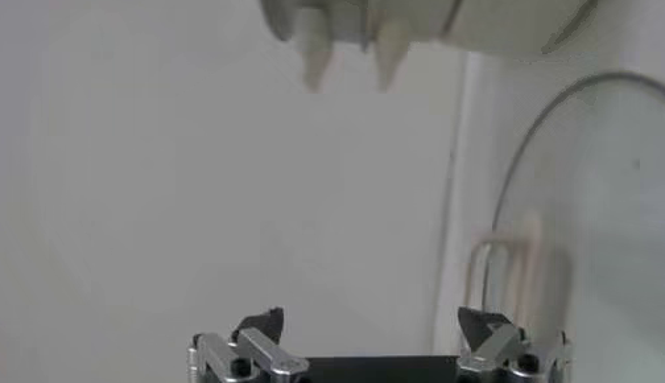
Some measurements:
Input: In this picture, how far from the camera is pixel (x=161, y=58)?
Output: 64.3 cm
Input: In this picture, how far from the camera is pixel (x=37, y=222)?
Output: 65.8 cm
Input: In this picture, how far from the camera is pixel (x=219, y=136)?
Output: 64.5 cm
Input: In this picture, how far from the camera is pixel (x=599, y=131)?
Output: 26.2 cm
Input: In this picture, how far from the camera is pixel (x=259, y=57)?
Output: 63.8 cm
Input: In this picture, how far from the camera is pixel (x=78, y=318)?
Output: 66.3 cm
